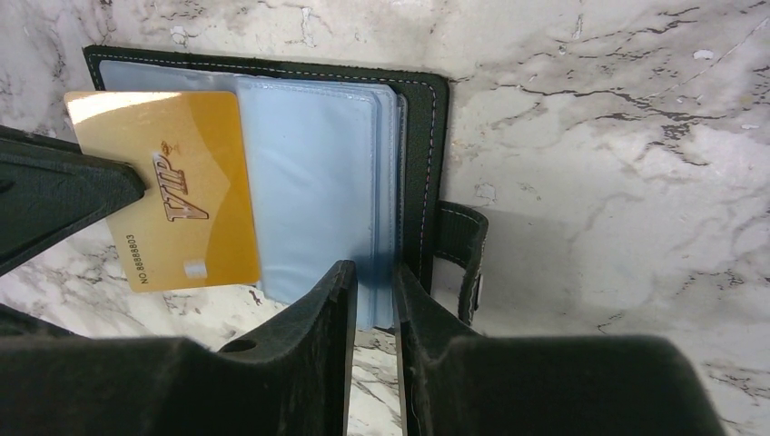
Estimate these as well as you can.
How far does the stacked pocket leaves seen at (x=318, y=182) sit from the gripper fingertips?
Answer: 39 millimeters
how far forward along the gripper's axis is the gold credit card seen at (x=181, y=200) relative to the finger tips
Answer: 23 millimeters
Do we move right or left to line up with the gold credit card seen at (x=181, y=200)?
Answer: left
